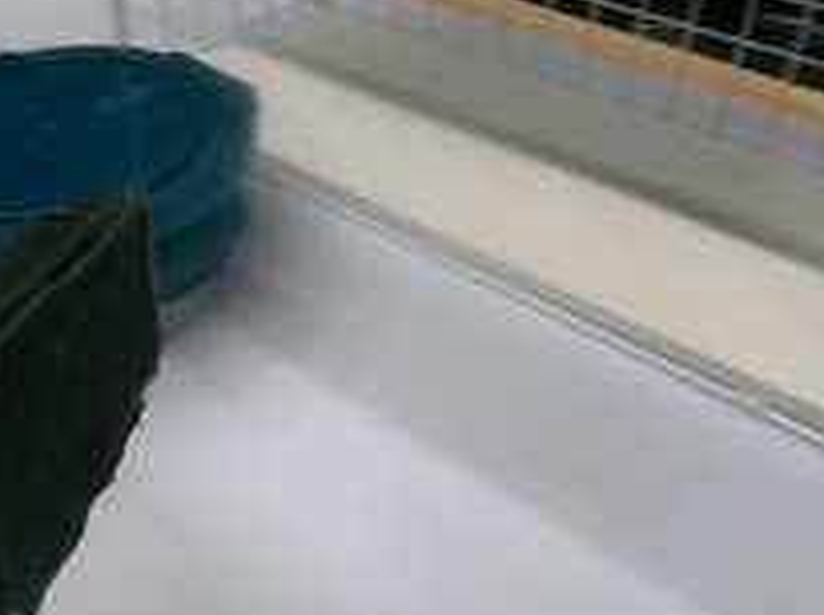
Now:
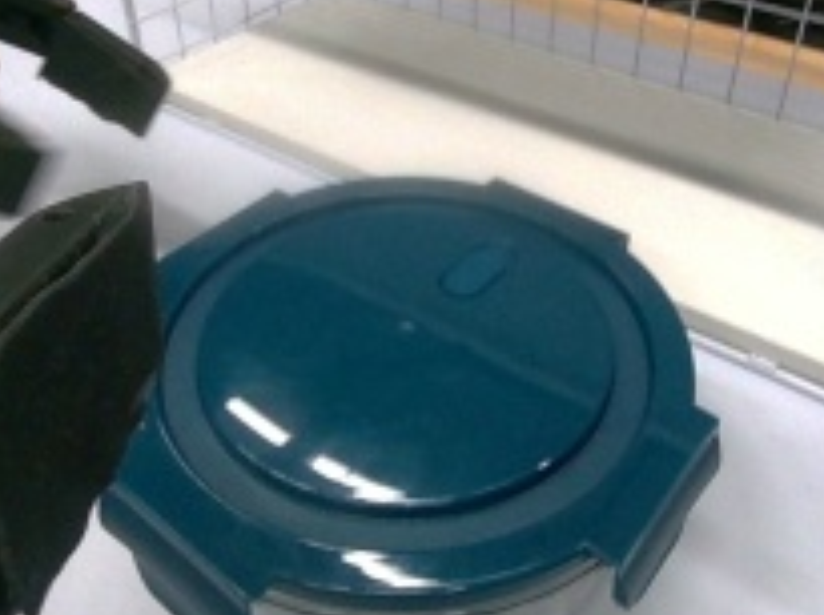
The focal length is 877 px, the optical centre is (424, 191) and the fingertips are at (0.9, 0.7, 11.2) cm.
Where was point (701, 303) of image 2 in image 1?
[688, 338]
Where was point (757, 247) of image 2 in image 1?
[744, 283]
